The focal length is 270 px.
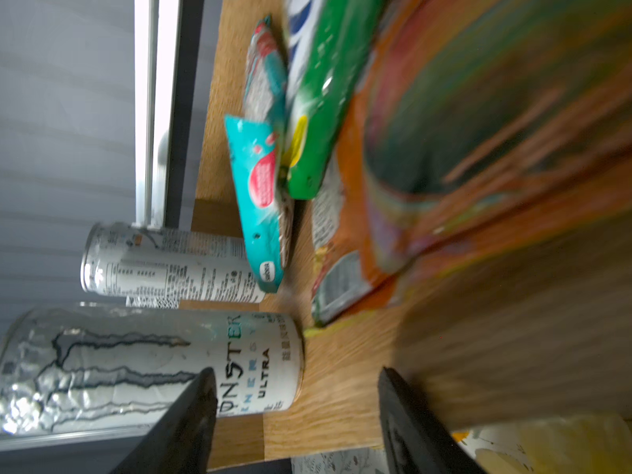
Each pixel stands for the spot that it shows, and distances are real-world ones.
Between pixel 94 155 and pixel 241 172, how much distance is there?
255mm

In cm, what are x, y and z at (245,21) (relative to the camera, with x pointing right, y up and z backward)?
(-5.5, 15.5, -19.8)

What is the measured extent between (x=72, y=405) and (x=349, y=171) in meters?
0.154

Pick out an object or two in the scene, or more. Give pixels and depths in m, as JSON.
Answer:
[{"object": "green packet", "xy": [319, 103], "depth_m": 0.106}]

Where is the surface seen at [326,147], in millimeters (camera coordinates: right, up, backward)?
(4, 37, -117)

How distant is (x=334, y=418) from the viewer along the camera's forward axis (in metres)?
0.132

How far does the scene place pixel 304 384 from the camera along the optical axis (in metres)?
0.166

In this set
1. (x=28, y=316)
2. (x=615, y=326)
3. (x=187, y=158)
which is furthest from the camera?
(x=187, y=158)

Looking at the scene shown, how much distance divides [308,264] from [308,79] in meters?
0.107

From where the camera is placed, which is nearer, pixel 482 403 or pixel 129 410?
pixel 482 403

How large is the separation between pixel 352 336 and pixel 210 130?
231 millimetres

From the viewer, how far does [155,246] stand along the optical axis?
0.205 metres

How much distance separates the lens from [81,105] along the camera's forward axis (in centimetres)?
23.4

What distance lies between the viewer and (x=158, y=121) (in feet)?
0.777

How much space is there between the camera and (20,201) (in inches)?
10.95

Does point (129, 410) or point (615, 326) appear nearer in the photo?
point (615, 326)

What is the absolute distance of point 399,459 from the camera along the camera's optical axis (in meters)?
0.069

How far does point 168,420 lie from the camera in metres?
0.074
